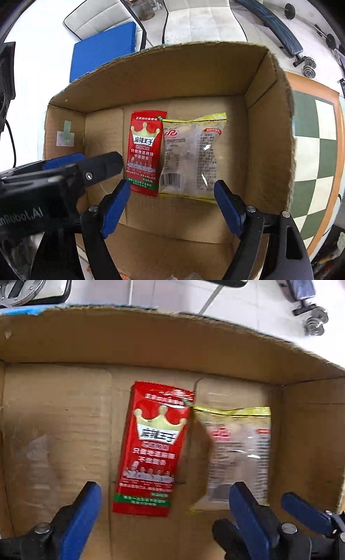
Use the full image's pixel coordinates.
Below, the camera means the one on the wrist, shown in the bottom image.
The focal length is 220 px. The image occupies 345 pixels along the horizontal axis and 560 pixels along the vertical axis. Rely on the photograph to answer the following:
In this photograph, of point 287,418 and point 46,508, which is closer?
point 46,508

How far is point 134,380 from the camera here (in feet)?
0.667

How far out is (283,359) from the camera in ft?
0.503

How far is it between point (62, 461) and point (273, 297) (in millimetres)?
1411

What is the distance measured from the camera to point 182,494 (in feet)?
0.712

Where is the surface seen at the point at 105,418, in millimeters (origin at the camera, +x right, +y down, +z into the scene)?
(-63, -2, 198)

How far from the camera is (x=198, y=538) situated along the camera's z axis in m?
0.225

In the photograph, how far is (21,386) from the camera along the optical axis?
174 millimetres

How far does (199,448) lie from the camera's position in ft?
0.710

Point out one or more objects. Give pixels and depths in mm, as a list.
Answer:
- red packet [154,448]: 203 mm

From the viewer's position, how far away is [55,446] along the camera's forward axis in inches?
7.34

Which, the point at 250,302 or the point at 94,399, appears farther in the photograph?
the point at 250,302

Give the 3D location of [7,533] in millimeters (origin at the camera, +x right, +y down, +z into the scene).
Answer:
(-176, 122, 158)

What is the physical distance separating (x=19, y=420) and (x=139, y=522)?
16.2cm

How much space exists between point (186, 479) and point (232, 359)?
0.126 meters

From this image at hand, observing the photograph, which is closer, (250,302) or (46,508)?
(46,508)

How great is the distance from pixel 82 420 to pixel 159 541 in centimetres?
15.3

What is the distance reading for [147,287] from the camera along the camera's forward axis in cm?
89.2
